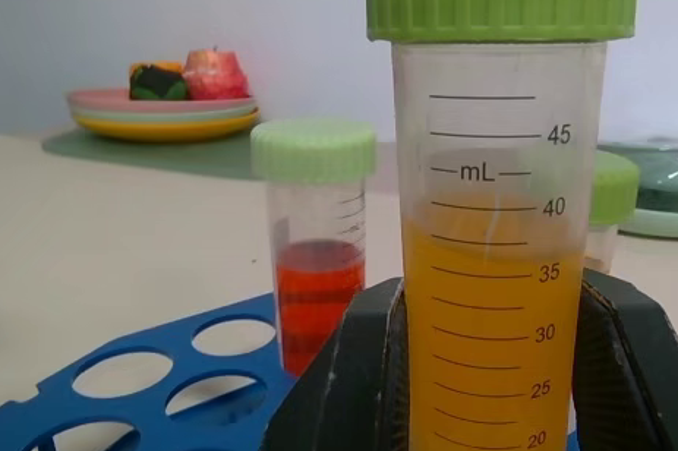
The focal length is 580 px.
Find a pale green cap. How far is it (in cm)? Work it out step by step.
Pixel: (292, 150)
Edge pixels: (252, 151), (375, 151)
Size in pixels = 375 - 252 = 123 px
Actual size ≈ 3.4 cm
Depth = focal length × actual size / size in pixels = 580 × 3.4 / 123 = 16.0 cm
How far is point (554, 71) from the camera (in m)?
0.071
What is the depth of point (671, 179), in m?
0.440
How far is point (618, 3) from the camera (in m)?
0.069
